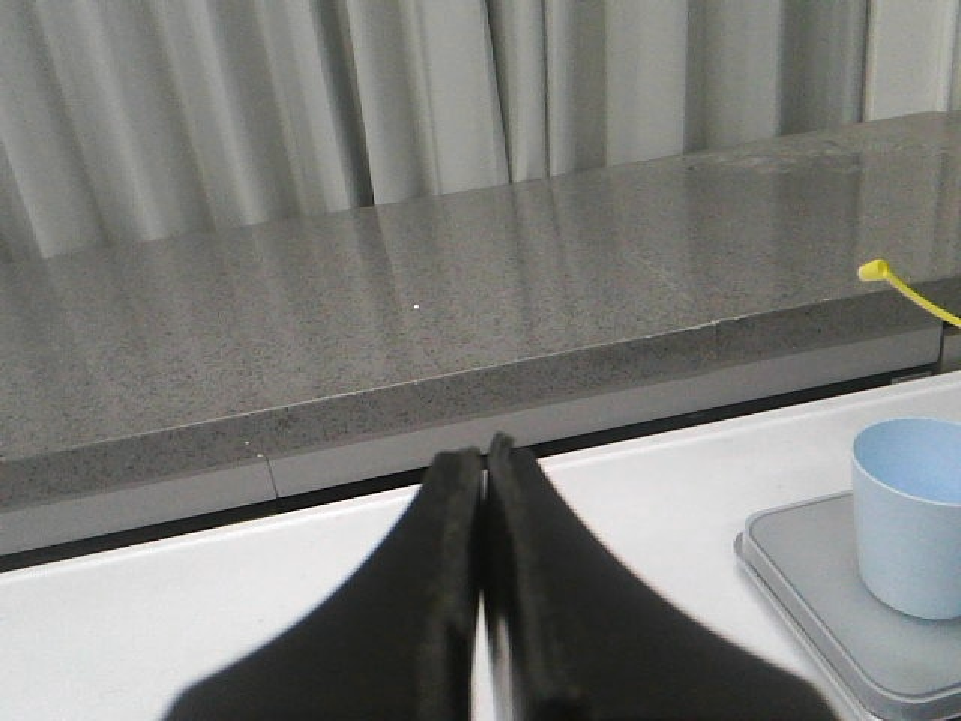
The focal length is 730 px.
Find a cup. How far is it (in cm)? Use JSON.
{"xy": [906, 457], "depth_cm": 40.6}
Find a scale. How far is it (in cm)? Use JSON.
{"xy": [892, 661], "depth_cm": 36.3}
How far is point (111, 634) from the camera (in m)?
0.497
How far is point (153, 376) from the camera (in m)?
0.646
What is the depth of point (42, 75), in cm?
102.3
